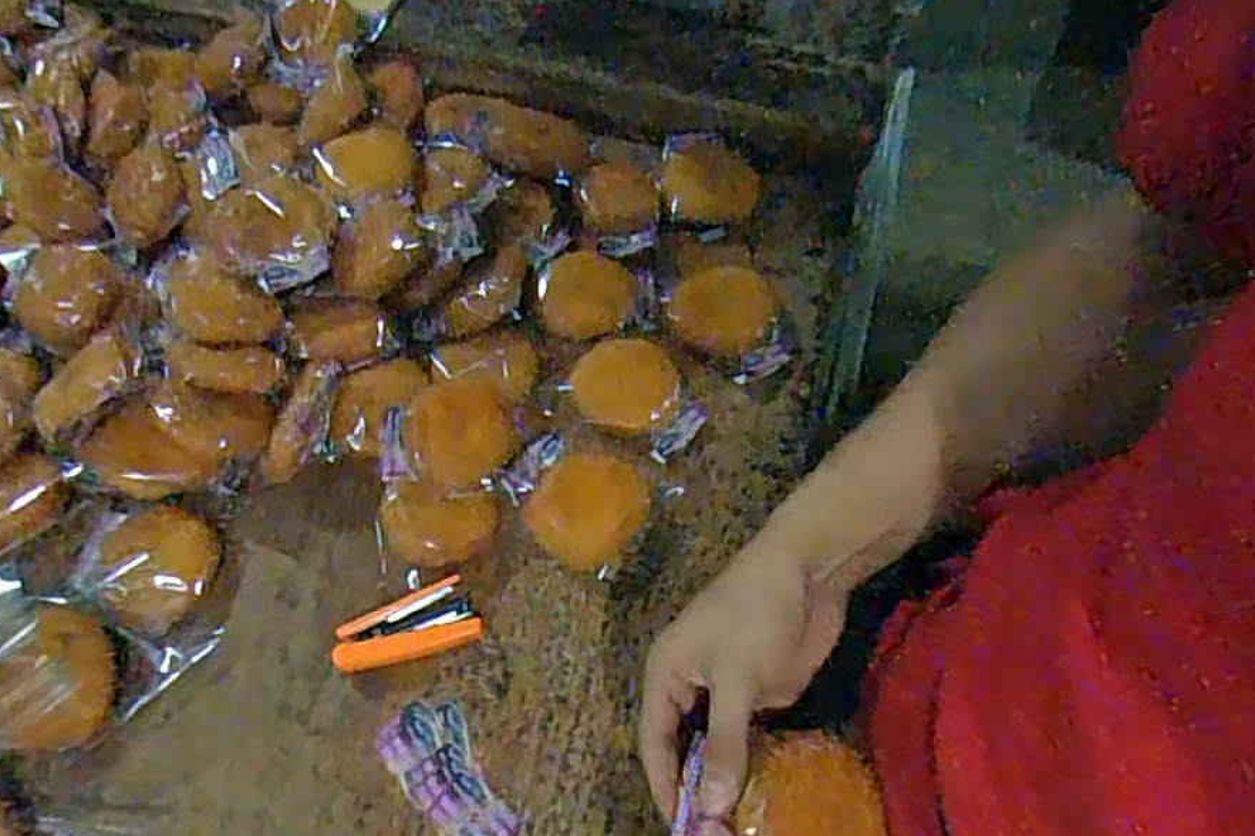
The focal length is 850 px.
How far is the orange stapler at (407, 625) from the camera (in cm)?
57.5
